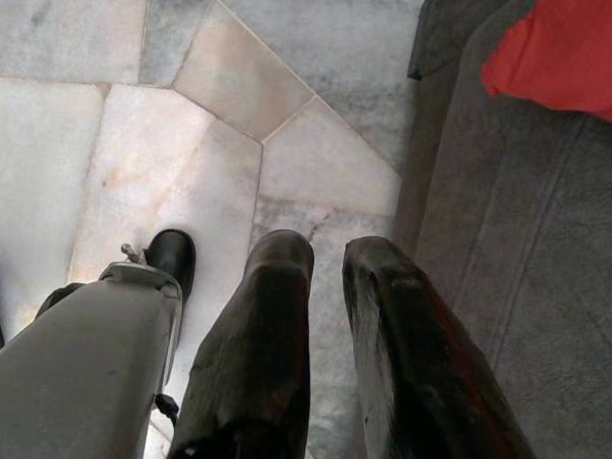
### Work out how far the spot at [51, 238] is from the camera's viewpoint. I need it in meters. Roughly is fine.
I'd estimate 0.59 meters.

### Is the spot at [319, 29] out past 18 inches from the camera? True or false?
True

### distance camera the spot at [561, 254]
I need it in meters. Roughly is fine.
Maybe 0.25 meters.

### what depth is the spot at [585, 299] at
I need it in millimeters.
Roughly 241 millimeters.

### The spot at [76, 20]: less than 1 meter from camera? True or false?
True

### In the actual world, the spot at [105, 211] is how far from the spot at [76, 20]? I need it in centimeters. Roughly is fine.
~28 centimeters

